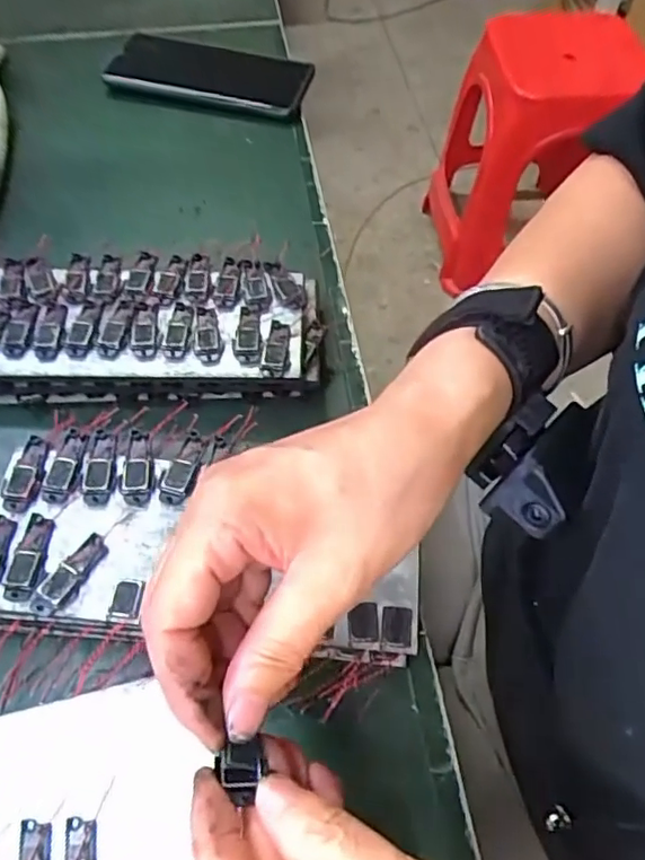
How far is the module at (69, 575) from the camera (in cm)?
28.9
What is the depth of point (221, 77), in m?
0.533
